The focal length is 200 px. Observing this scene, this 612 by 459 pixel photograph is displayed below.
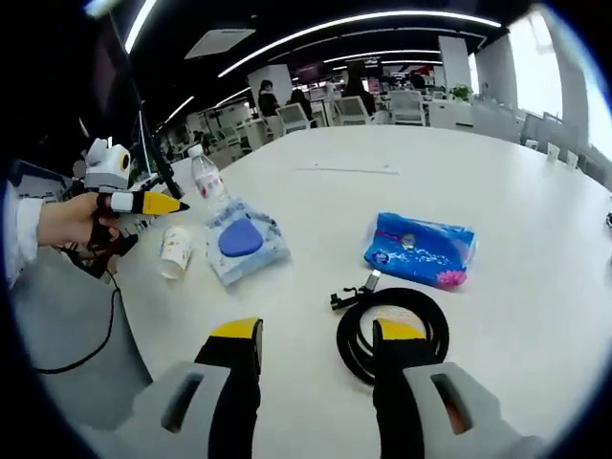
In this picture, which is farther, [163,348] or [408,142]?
[408,142]

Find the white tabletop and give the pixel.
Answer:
[536, 239]

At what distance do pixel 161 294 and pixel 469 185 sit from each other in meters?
0.64

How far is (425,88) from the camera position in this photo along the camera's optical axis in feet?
11.58

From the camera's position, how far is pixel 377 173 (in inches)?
17.03

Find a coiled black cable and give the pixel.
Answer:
(356,338)

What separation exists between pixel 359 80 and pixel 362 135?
214.1 cm

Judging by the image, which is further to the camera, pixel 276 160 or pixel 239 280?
pixel 276 160

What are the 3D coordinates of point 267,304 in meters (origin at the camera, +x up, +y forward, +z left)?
(-0.086, 0.226, 0.056)

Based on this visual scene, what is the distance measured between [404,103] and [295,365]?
3157 mm

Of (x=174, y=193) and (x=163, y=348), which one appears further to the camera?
(x=174, y=193)

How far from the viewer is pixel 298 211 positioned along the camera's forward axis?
373 millimetres

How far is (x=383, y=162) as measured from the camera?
1.567 ft

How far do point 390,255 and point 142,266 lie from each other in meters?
0.54

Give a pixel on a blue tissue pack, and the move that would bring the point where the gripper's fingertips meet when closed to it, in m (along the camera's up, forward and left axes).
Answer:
(419, 250), offset (0.034, 0.098, -0.118)

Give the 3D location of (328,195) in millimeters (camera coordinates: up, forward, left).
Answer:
(74, 396, -28)

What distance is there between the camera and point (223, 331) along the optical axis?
0.09 meters

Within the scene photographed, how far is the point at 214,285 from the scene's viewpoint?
26.7 cm

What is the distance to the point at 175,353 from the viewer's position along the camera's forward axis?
0.593 ft

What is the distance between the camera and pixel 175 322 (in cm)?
22.1
